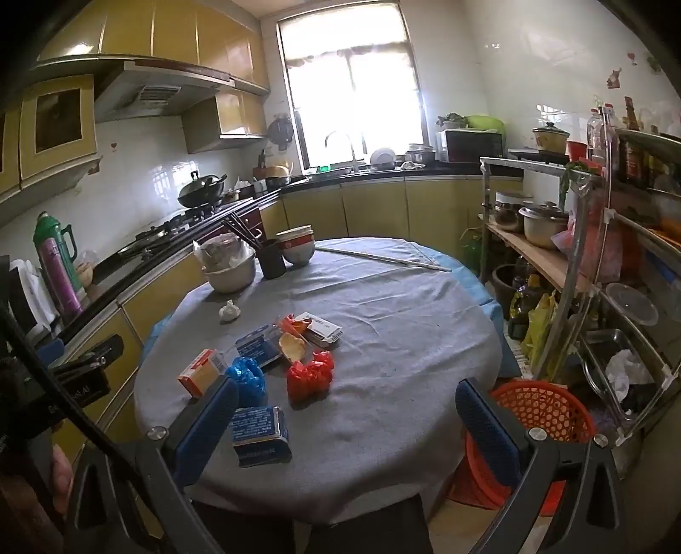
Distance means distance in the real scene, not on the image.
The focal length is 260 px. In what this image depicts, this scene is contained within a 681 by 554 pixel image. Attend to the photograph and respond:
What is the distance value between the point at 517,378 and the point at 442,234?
1358 mm

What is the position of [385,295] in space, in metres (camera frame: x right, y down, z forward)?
(0.091, -0.012, 0.580)

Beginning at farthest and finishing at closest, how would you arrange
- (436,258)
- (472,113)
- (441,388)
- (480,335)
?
(472,113) → (436,258) → (480,335) → (441,388)

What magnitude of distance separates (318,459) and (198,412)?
253 millimetres

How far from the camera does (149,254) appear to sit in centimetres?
75.9

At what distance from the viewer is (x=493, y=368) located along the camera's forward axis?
0.363 m

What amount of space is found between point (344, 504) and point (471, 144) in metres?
2.008

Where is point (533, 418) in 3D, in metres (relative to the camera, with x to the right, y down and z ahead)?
(0.355, 0.221, 0.362)

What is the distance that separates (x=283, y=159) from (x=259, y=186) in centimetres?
43.8

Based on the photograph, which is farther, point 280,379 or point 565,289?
point 565,289

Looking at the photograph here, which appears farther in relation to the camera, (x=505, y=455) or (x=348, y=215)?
(x=348, y=215)

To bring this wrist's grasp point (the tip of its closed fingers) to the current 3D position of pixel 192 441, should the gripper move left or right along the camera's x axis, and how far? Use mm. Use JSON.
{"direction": "left", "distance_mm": 53}

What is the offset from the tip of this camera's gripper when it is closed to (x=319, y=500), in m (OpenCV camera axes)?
(-0.031, 0.197, 0.112)

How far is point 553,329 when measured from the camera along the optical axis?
1.796 ft

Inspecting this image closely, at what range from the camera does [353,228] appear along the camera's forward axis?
1759 millimetres

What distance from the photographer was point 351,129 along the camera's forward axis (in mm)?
1917

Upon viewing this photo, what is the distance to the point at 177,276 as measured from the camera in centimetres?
81.8

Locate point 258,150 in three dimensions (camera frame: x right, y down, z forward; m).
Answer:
(-0.790, -1.370, 2.019)

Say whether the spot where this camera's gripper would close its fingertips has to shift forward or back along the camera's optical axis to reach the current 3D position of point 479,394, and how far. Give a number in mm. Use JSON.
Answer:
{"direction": "back", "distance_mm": 39}

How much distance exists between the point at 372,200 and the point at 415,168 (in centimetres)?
37.8

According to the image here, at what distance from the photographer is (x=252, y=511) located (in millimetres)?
247

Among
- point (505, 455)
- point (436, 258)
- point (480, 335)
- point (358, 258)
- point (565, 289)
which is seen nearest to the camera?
point (505, 455)

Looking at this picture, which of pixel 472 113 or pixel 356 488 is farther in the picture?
pixel 472 113

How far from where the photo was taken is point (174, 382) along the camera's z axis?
1.396 ft

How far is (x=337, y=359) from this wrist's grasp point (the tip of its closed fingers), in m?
0.313

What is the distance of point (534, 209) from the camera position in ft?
2.278

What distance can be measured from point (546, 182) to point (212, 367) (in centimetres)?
170.5
